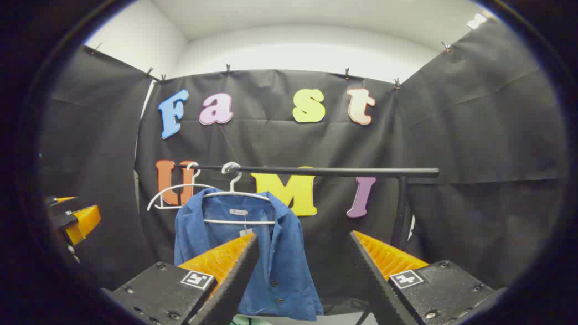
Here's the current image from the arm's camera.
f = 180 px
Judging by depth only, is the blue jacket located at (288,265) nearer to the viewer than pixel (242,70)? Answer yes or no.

Yes

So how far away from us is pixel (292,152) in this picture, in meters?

It's 0.967 meters away.

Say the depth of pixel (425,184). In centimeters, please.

77.8 centimeters, roughly.

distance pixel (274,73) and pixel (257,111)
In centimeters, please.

32.5 centimeters

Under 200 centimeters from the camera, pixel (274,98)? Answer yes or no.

Yes

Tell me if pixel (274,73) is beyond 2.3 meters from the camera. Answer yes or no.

No

